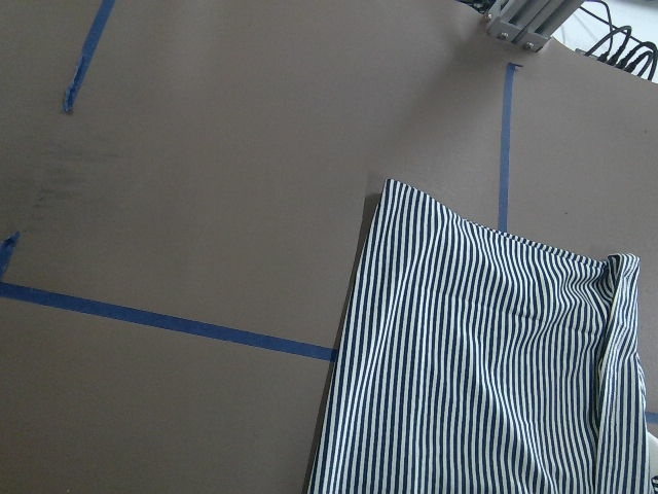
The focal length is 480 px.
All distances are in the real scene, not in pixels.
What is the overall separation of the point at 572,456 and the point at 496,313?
134 millimetres

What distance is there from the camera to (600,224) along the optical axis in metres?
0.50

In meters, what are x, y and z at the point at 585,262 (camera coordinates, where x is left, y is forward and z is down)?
(-0.253, 0.472, 0.013)

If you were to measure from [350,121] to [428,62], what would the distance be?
0.395 feet

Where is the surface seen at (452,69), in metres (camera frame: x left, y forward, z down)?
(-0.129, 0.502, -0.189)

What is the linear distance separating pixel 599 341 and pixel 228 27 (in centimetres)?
45.3

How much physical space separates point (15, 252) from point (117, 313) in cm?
8.3

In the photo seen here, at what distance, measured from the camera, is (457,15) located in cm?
52.5

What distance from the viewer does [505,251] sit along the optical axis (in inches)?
17.72

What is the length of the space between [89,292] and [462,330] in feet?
0.98

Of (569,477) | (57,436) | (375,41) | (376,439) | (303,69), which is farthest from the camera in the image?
(375,41)

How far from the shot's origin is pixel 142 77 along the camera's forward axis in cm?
40.6

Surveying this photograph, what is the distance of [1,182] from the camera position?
0.35 meters

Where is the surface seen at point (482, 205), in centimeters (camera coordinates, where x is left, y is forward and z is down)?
(-14.9, 46.4, -4.3)

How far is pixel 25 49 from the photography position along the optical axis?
38.6 cm

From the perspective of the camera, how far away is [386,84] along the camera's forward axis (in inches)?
18.63

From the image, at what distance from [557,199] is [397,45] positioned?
0.23 m

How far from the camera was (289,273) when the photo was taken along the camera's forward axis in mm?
392

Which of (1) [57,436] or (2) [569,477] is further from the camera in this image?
(2) [569,477]

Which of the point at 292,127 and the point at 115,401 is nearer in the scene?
the point at 115,401

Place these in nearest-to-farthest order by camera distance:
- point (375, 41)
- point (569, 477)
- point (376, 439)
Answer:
point (376, 439) → point (569, 477) → point (375, 41)

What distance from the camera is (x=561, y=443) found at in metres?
0.41

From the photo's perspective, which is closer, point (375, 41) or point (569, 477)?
point (569, 477)
